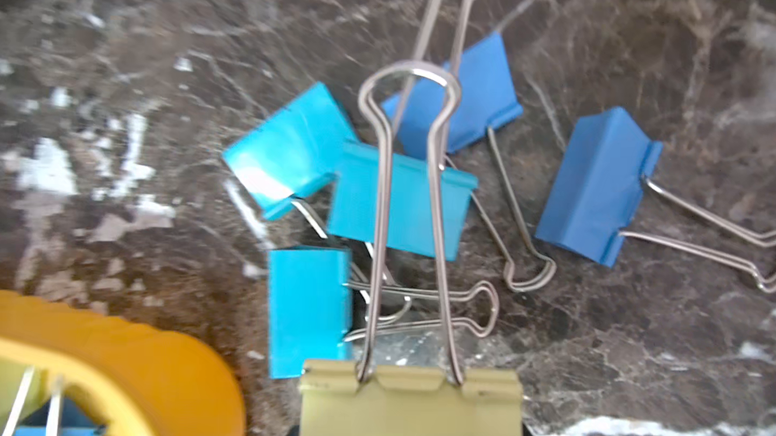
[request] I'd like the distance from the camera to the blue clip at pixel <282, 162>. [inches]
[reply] I'd estimate 5.9 in.
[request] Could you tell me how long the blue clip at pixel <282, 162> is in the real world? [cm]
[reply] Looks like 5.1 cm.
